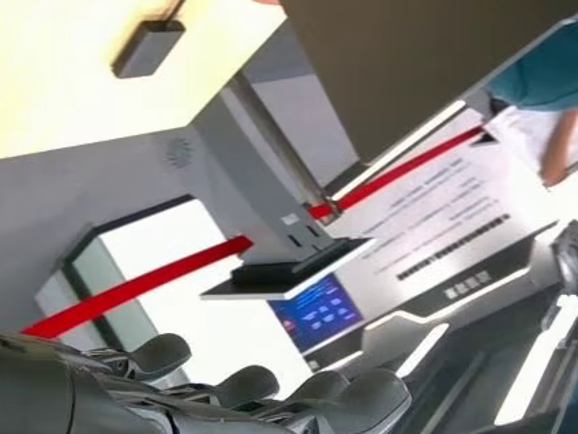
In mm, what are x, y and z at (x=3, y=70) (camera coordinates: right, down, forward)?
(-246, -126, 494)

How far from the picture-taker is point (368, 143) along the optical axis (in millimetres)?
359

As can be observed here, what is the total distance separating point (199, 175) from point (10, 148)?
113.6cm

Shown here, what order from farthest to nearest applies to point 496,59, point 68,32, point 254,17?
1. point 254,17
2. point 68,32
3. point 496,59

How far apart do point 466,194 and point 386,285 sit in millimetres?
1369

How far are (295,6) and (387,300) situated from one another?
21.692 feet

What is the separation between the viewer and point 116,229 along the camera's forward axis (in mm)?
3662

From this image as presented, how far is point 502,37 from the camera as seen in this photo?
1.018ft

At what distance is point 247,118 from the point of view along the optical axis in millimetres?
2191

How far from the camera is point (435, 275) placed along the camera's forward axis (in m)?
6.501

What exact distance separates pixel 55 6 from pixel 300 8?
0.691 ft

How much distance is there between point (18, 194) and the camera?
8.344 feet

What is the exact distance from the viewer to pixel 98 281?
142.43 inches

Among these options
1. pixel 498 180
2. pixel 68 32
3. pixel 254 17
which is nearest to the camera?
pixel 68 32

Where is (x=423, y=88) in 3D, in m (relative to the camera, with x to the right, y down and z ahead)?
(0.075, -0.073, 0.337)

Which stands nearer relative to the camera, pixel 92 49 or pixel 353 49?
pixel 353 49

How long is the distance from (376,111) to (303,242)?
1.345m

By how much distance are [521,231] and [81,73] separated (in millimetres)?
6142

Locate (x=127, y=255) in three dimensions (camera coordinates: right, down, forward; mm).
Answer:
(-1001, 239, 3594)

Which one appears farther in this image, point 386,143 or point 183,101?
point 183,101

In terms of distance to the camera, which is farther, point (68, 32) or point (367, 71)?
point (68, 32)

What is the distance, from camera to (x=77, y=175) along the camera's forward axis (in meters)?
2.721

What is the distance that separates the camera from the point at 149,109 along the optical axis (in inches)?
29.23
